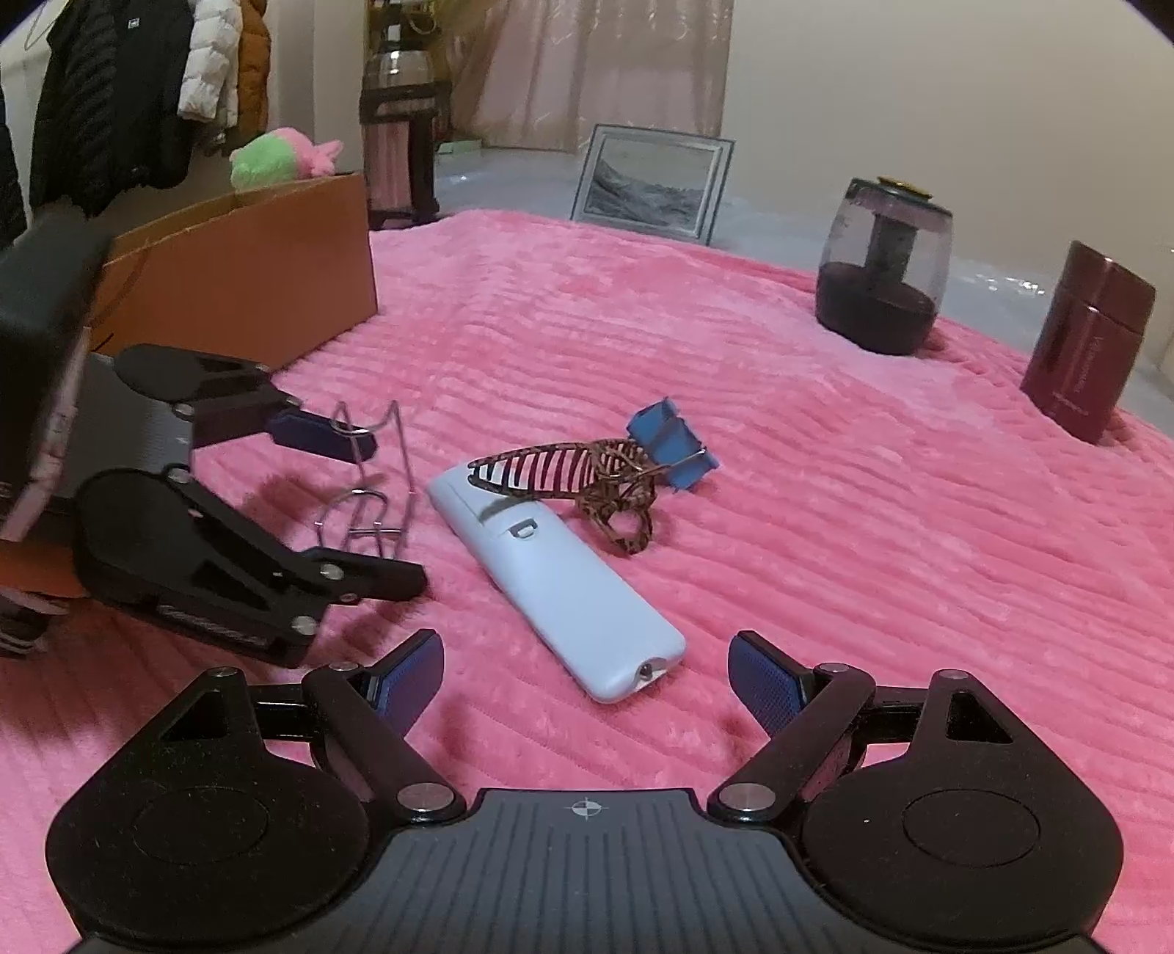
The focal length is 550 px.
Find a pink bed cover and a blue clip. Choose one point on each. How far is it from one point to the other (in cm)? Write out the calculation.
Pink bed cover: pixel (894, 518), depth ≈ 25.4 cm
Blue clip: pixel (658, 428), depth ≈ 24.5 cm
Gap in the image plane ≈ 13.5 cm
Depth gap = 25.4 - 24.5 = 0.9 cm
Distance = √(gap in the image plane² + depth gap²) = √(13.5² + 0.9²) = 13.5 cm
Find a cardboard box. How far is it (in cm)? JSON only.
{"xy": [266, 273], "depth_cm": 31.5}
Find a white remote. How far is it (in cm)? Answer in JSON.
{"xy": [593, 621], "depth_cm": 18.8}
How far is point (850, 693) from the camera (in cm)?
7.9
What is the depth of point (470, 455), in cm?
28.2
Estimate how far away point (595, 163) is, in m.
0.697
